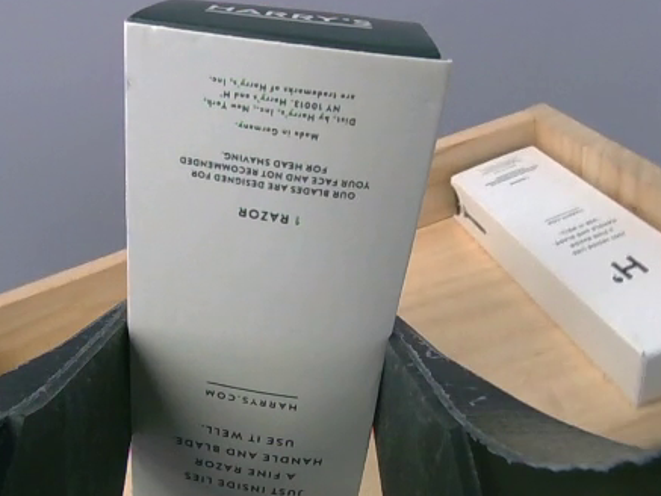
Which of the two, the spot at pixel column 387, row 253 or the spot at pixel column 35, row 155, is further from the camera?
the spot at pixel column 35, row 155
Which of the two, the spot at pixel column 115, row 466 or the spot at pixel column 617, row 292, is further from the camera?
the spot at pixel column 617, row 292
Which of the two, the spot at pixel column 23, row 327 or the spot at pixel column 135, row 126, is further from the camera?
the spot at pixel column 23, row 327
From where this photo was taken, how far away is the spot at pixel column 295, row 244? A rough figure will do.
roughly 109 millimeters
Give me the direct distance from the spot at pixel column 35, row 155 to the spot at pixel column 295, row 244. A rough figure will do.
roughly 411 millimeters
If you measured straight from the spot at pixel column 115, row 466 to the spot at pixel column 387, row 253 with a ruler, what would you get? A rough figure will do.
roughly 68 millimeters
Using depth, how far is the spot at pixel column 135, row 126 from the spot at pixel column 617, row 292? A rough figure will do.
roughly 236 millimeters
